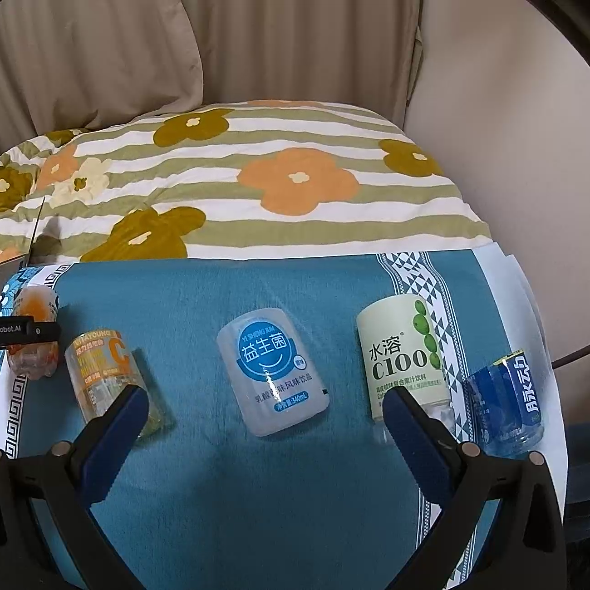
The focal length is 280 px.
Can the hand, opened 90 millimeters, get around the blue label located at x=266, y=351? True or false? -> true
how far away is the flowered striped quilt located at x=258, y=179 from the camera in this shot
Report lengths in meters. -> approx. 0.630 meters
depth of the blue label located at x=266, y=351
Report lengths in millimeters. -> approx. 172 millimeters
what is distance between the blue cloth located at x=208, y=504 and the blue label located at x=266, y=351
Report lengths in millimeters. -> approx. 133 millimeters
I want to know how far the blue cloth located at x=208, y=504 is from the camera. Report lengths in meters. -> approx. 0.174 meters
